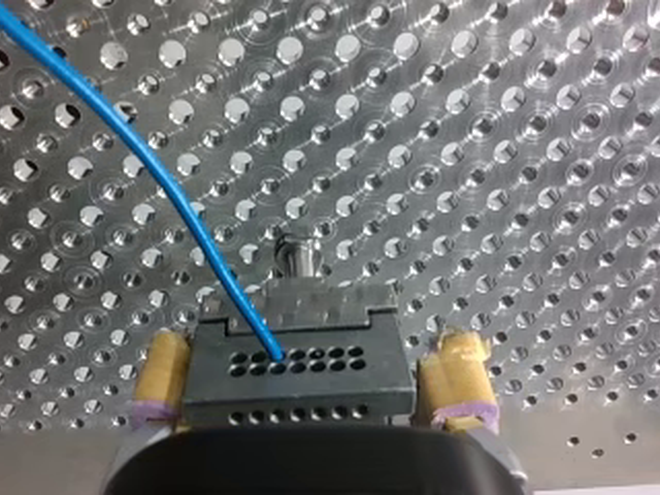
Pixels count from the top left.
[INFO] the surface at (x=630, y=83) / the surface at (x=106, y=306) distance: 221 mm
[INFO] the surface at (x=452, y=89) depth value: 225 mm
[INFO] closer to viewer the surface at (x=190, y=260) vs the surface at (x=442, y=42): the surface at (x=442, y=42)
